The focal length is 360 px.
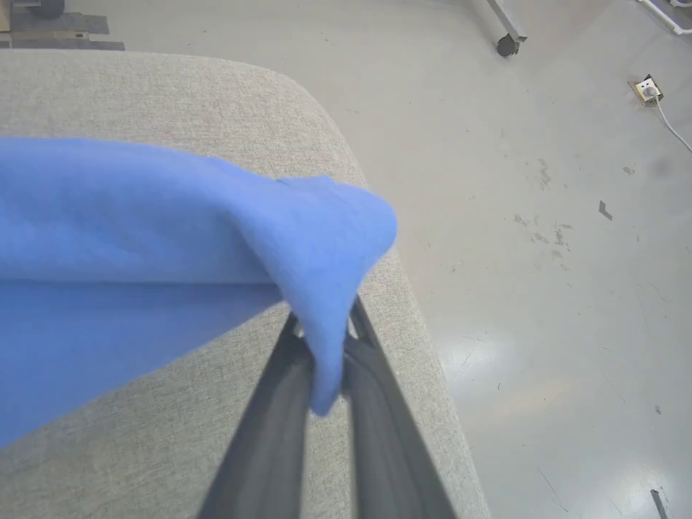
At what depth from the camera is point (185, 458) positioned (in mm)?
147

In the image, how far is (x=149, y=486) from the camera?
0.450ft

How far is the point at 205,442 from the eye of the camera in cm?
15.2

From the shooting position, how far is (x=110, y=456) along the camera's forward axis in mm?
136

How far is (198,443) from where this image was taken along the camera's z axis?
15.1cm

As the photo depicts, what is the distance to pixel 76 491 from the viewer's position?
0.130m

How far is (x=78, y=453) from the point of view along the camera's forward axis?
0.436 feet

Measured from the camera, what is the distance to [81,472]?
0.433 ft

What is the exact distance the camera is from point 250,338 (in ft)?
0.586
